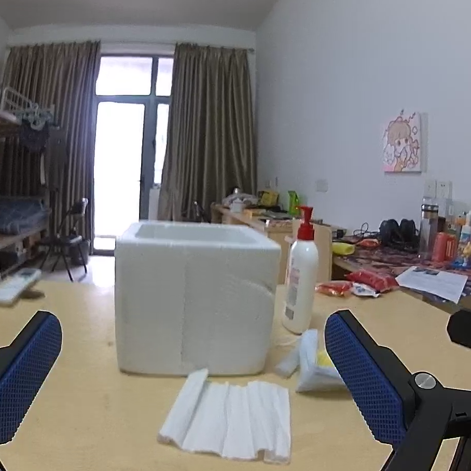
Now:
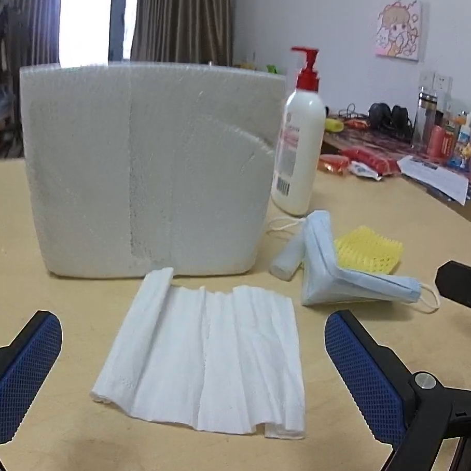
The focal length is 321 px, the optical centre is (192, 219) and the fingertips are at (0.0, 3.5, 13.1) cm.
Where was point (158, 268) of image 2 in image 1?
[198, 369]
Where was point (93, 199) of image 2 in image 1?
[159, 324]
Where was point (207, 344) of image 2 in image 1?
[229, 412]
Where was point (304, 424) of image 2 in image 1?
[289, 454]
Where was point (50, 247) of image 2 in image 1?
[124, 352]
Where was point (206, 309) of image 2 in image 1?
[229, 394]
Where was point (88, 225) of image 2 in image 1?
[154, 340]
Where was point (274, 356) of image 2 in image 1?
[272, 420]
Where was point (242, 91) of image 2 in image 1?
[252, 259]
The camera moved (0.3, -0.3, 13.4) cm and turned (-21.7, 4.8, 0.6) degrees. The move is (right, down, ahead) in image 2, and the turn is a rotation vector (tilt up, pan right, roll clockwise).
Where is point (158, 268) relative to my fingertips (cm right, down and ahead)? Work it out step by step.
In image 1: (198, 369)
Lens distortion: too large to triangulate
Depth ≈ 24.8 cm
Right of the camera = (x - centre x) × depth / focal length = (158 - 192) × 24.8 / 321 = -2.6 cm
Down from the camera = (y - centre y) × depth / focal length = (268 - 219) × 24.8 / 321 = 3.8 cm
Offset = (right, down, depth) - fingertips = (-2.6, 3.8, 24.8) - (0.0, 3.5, 13.1) = (-2.6, 0.3, 11.7) cm
Between the fingers? no
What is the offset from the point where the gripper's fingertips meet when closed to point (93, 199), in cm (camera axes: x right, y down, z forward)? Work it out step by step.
In image 1: (159, 324)
Lens distortion: small
With the camera's turn undone = (159, 324) rotated by (21.7, -4.8, -0.6) degrees = (134, 200)
Parallax in x = 134 - 93 = 41 px
Pixels from centre = 134 - 192 = -58 px
Depth = (focal length × move right - pixels from centre × move ahead) / parallax = (321 × 0.3 - (-58) × 13.4) / 41 = (96.3 - (-777.2)) / 41 = 873.5 / 41 = 21.3 cm
Right of the camera ≈ -6.8 cm
Down from the camera ≈ -1.3 cm
Offset = (right, down, depth) - fingertips = (-6.8, -1.3, 21.3) - (0.0, 3.5, 13.1) = (-6.8, -4.8, 8.2) cm
Between the fingers? no
